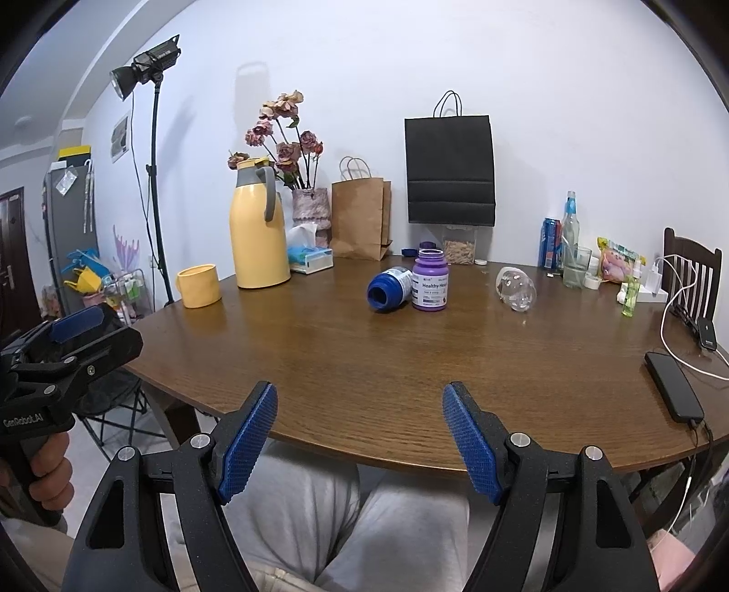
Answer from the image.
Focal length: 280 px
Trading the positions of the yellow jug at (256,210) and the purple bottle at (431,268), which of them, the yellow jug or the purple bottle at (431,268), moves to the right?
the yellow jug
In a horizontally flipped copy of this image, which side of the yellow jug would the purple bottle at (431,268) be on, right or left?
left
